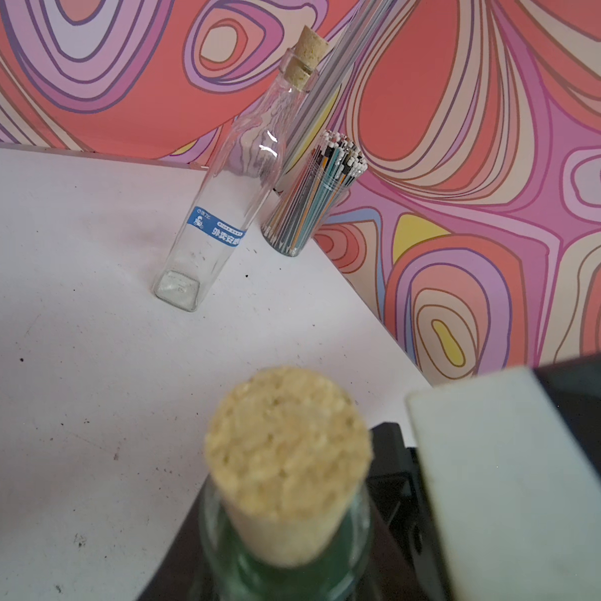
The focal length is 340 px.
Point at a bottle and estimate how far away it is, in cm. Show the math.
Pixel: (243, 174)
Edges: (167, 301), (321, 39)
Span in pixels = sqrt((321 - 167)^2 + (301 - 39)^2) = 304 px
Real span ≈ 27.2 cm
Depth = focal length * real span / span in pixels = 340 * 27.2 / 304 = 30.4 cm
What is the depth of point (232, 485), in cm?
5.2
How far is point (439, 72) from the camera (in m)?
0.58
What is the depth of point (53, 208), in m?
0.37
